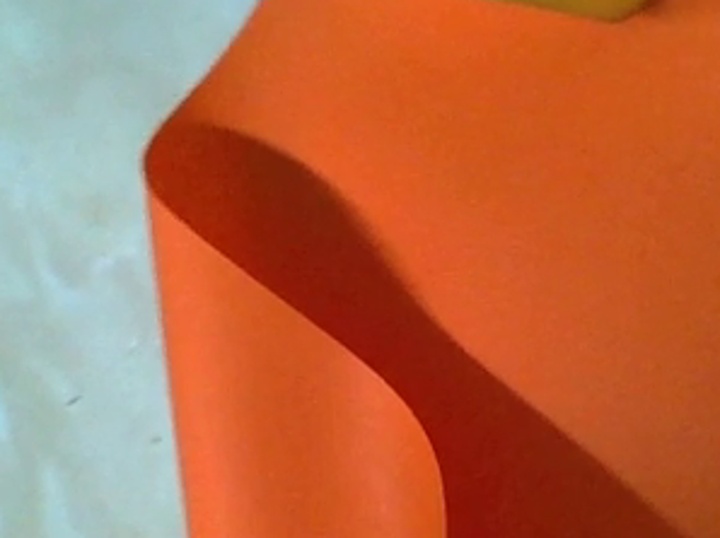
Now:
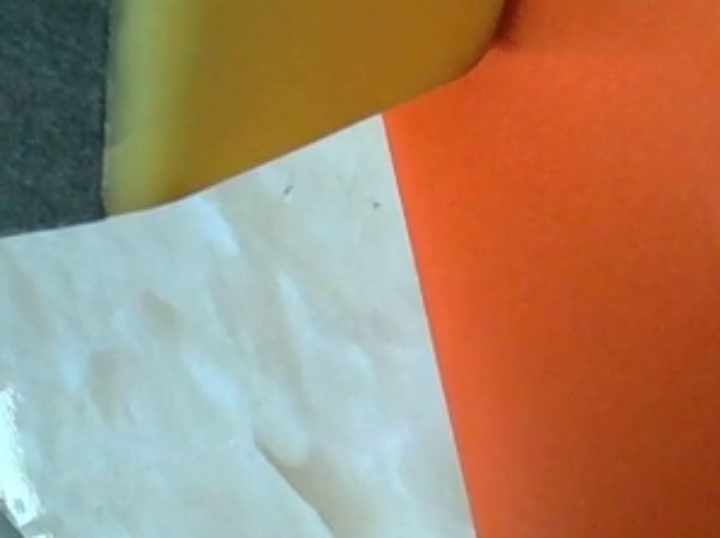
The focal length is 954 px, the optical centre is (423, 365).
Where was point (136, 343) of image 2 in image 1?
out of view
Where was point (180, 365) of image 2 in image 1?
out of view
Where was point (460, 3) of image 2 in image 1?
moved
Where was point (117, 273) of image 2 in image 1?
out of view
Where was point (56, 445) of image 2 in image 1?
out of view
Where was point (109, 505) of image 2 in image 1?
out of view
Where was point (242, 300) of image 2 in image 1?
out of view
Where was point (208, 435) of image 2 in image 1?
out of view
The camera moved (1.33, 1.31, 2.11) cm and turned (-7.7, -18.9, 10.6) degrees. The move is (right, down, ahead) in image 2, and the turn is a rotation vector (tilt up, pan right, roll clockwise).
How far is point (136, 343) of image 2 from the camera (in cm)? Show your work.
In image 1: out of view, so can't triangulate
Estimated depth ≈ 15.8 cm
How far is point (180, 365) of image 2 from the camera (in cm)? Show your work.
In image 1: out of view, so can't triangulate
Estimated depth ≈ 14.9 cm
